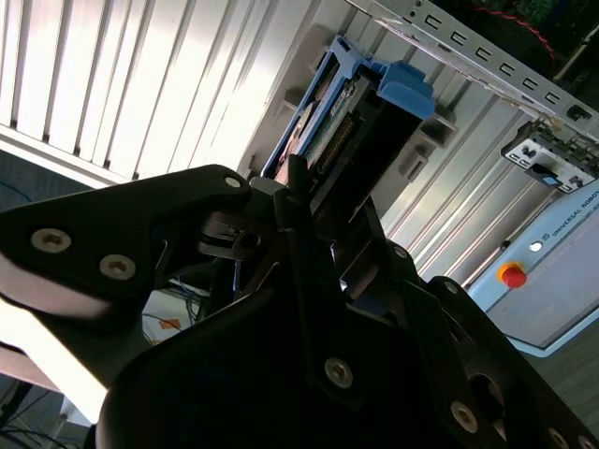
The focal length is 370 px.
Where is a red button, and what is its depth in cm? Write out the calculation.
Location: (510, 273)
Endpoints: (511, 262), (511, 288)
Size in pixels = 288 - 262 = 26 px
True size ≈ 3.6 cm
Depth = focal length · true size / size in pixels = 370 · 3.6 / 26 = 51.2 cm
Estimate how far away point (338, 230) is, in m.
0.14
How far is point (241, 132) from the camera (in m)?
0.47
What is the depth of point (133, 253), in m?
0.07
